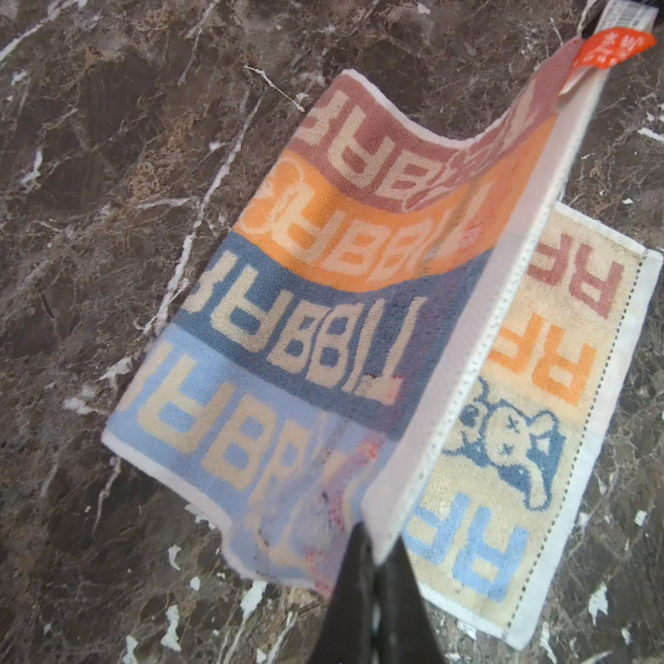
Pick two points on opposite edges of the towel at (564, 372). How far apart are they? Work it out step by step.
Physical size ≈ 25.5 cm
Edge pixels: (453, 614), (627, 237)
Apparent size = √((627 − 453)² + (614 − 237)²) = 415 px
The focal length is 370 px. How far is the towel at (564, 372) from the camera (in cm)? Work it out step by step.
Depth = focal length × physical size / apparent size = 370 × 25.5 / 415 = 22.7 cm
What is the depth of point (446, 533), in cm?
22.0
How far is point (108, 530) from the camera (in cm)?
21.1
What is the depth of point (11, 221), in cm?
24.0
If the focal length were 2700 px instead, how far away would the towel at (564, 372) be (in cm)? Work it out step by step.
Depth = focal length × physical size / apparent size = 2700 × 25.5 / 415 = 165.9 cm
